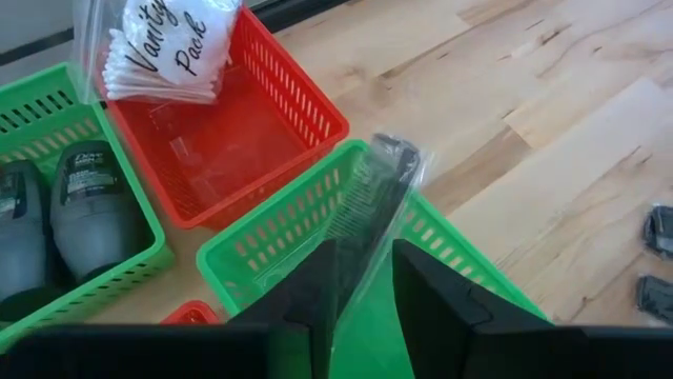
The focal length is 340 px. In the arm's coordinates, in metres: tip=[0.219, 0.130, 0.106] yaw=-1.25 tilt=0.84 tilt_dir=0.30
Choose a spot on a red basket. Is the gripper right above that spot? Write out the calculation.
Red basket: at (242, 137)
Where the gripper would land: (351, 312)
Offset right in the image ≈ -0.083 m
Offset up in the image ≈ 0.128 m
Image right, in the arm's axes = (cos(yaw), sin(yaw)) = (cos(-1.25), sin(-1.25)) = (0.315, -0.949)
Image up, in the arm's axes = (-sin(yaw), cos(yaw)) = (0.949, 0.315)
Move = offset right · image right + offset up · image up = -0.083 · (0.315, -0.949) + 0.128 · (0.949, 0.315) = (0.095, 0.119) m
Goal = tip + move = (0.219, 0.130) + (0.095, 0.119) = (0.314, 0.249) m
Distance to move = √(0.095² + 0.119²) = 0.152 m
Lined up (within 0.02 m)? 0.152 ≥ 0.02, so no
